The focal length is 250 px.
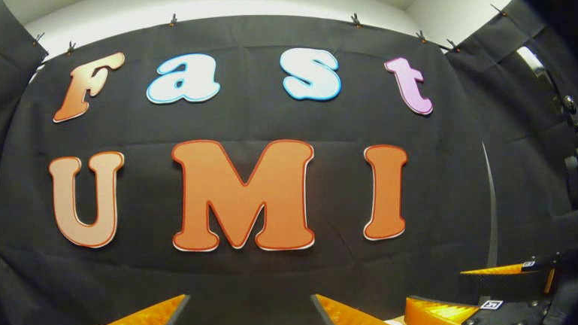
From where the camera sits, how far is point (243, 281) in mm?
464

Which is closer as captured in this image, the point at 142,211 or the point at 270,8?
the point at 142,211

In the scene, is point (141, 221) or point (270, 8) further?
point (270, 8)

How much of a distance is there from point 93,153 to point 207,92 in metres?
0.336

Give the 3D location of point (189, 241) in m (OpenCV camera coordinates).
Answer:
(-0.209, 0.187, 0.450)

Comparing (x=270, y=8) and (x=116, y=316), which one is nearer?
(x=116, y=316)

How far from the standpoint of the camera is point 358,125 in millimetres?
586

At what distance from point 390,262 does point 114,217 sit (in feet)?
2.291

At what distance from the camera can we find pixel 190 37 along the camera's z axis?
1.876ft

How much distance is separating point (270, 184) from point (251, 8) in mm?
645

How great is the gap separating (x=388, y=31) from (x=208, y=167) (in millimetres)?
804

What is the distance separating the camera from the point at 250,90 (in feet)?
1.804

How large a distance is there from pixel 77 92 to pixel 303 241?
0.778m

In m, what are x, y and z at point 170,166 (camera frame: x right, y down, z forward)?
(-0.257, 0.006, 0.482)

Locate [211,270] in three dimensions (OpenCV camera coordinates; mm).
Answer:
(-163, 266, 454)

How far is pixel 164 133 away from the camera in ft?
1.619

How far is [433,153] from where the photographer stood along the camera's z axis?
62.9cm

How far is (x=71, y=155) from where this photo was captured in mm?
437

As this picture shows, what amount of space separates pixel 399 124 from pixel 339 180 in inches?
10.51

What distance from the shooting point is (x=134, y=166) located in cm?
46.6

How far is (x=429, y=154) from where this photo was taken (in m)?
0.625
